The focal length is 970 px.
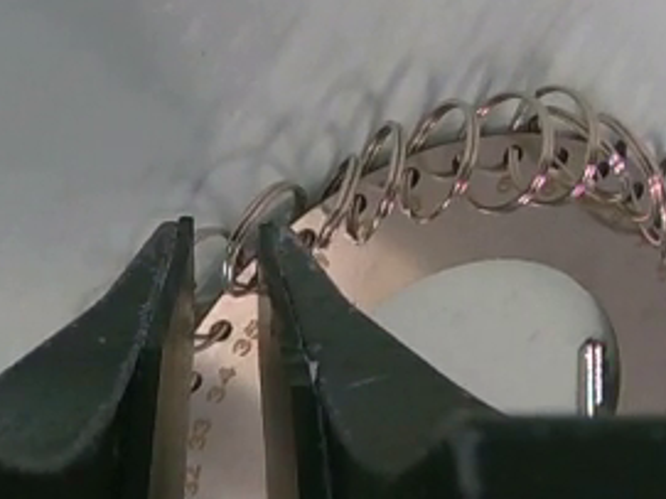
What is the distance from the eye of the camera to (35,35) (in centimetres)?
14.7

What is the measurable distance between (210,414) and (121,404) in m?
0.115

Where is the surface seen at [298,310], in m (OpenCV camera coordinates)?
(-0.004, 0.007, 0.108)

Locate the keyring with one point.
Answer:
(517, 247)

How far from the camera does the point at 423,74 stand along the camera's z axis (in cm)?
18.0

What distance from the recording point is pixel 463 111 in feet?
0.618

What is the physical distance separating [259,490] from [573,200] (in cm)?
9.0

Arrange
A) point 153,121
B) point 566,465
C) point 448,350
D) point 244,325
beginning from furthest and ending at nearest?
point 448,350 → point 244,325 → point 153,121 → point 566,465

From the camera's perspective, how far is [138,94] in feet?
0.521

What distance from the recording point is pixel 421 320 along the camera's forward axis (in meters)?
0.214

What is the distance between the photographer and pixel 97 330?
0.100 metres

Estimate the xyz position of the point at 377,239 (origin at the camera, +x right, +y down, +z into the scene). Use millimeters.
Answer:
(8, -2, 193)

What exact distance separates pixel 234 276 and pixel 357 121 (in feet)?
0.122

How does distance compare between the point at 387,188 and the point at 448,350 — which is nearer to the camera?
the point at 387,188

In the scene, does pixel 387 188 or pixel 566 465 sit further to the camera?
pixel 387 188

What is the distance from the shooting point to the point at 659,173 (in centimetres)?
21.5

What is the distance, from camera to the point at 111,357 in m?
0.093

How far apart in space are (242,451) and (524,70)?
0.096 meters
